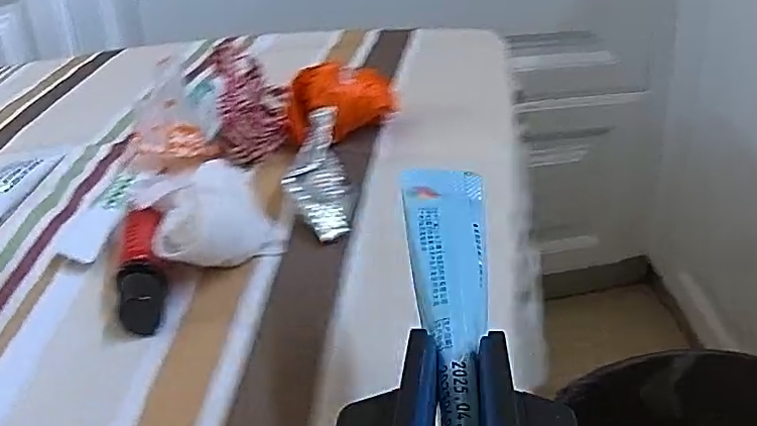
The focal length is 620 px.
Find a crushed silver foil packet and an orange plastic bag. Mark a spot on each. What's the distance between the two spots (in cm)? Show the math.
Crushed silver foil packet: at (320, 190), depth ~ 27.0 cm
Orange plastic bag: at (359, 94), depth ~ 32.0 cm
Gap across the image ~ 5.2 cm
Depth gap = 32.0 - 27.0 = 5.0 cm
Distance = sqrt(gap across the image**2 + depth gap**2) = sqrt(5.2**2 + 5.0**2) = 7.2 cm
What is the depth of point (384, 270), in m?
0.24
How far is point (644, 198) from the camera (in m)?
0.99
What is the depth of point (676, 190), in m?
0.91
